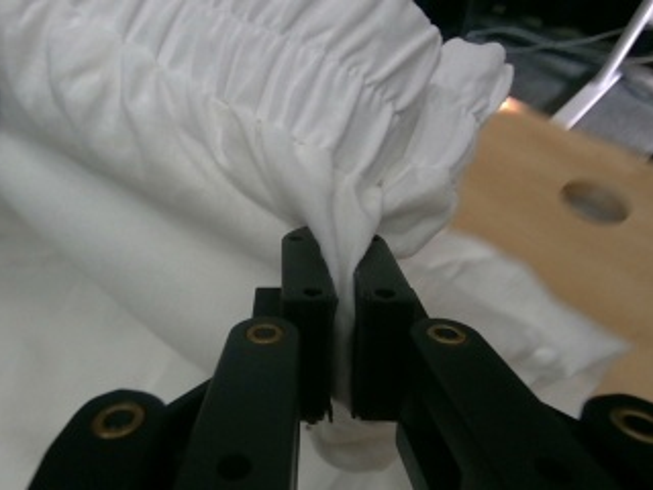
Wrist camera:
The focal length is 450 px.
point (451, 88) observed depth (centimeters):
11.7
point (645, 84) depth from viewpoint (centimeters):
176.5
spatial distance point (596, 60) to point (645, 84) (centimeters):
19.3
